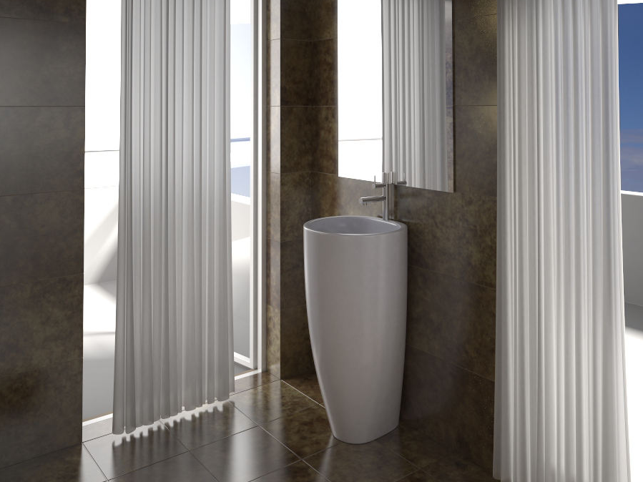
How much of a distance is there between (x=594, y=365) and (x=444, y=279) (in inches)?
27.5

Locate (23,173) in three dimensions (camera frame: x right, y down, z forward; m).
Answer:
(-1.21, -0.27, 2.53)

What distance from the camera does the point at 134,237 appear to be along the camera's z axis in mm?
2832

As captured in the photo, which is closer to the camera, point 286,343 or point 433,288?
point 433,288

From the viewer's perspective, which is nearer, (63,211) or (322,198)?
(63,211)

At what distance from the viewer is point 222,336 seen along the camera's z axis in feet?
10.4

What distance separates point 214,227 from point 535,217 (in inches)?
60.0

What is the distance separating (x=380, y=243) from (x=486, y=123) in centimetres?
65

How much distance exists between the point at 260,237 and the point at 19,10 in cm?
166

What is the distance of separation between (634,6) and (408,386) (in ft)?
48.0

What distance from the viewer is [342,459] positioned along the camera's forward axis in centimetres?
278

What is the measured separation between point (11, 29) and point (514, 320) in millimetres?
2261

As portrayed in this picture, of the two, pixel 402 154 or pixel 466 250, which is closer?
pixel 466 250

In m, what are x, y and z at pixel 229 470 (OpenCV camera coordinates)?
(-0.36, 0.87, 2.71)

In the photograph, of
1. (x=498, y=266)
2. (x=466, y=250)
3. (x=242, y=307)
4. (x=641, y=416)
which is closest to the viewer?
(x=498, y=266)

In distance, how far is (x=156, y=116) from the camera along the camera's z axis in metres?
2.76

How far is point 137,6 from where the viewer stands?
2.61m

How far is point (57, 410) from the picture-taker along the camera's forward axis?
282cm

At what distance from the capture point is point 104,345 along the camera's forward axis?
4.05 m

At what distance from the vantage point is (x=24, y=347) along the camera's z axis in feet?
8.81

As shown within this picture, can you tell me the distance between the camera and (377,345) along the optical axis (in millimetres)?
2715

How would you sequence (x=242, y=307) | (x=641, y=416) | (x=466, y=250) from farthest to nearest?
(x=242, y=307) > (x=641, y=416) > (x=466, y=250)

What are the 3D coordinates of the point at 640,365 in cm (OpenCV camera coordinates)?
(179, 67, 372)
